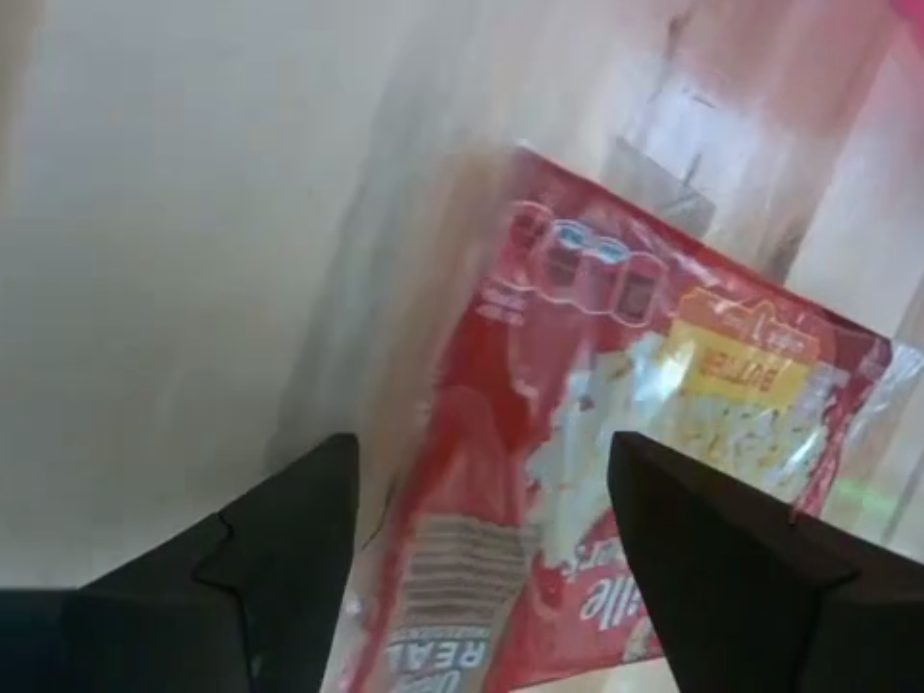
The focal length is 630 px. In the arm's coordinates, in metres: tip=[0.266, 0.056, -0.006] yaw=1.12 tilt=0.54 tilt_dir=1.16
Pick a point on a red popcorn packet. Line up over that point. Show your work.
Red popcorn packet: pixel (626, 335)
Where the gripper would land: (492, 461)
Gap right in the image ≈ 0.025 m
Gap up in the image ≈ 0.021 m
Image right, in the arm's axes = (cos(yaw), sin(yaw)) = (cos(1.12), sin(1.12)) = (0.436, 0.900)
Image up, in the arm's axes = (-sin(yaw), cos(yaw)) = (-0.900, 0.436)
Move = gap right * image right + gap up * image up = 0.025 * (0.436, 0.900) + 0.021 * (-0.900, 0.436) = (-0.008, 0.032) m
Target = tip + move = (0.266, 0.056) + (-0.008, 0.032) = (0.258, 0.088) m
Length of the move = sqrt((-0.008)^2 + 0.032^2) = 0.033 m
Lined up already (within 0.02 m)? 0.033 >= 0.02, so no
